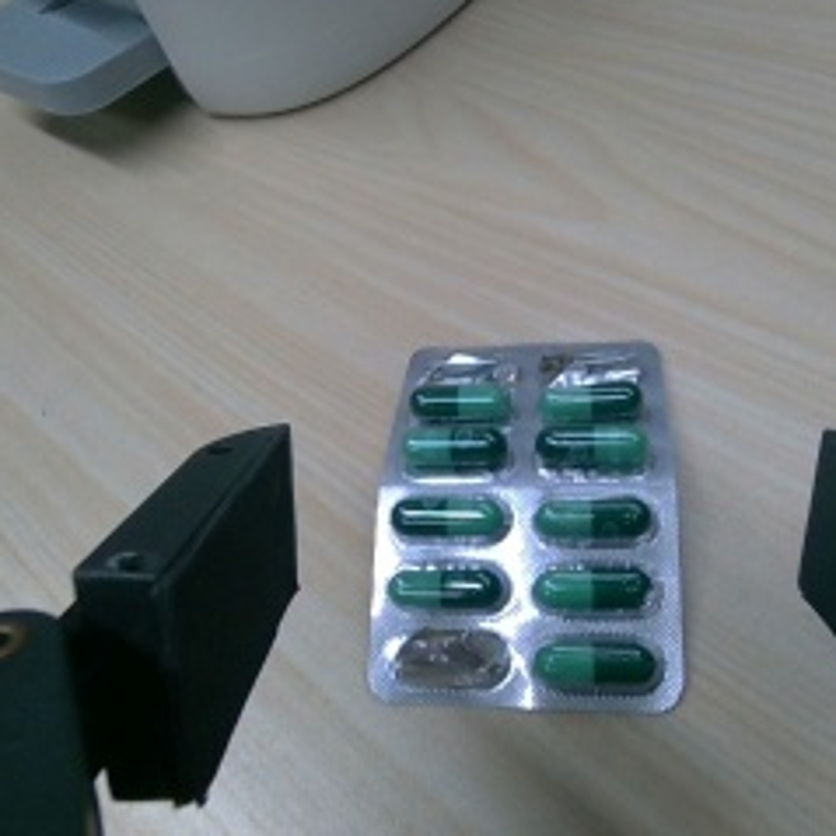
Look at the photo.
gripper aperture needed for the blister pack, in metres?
0.054

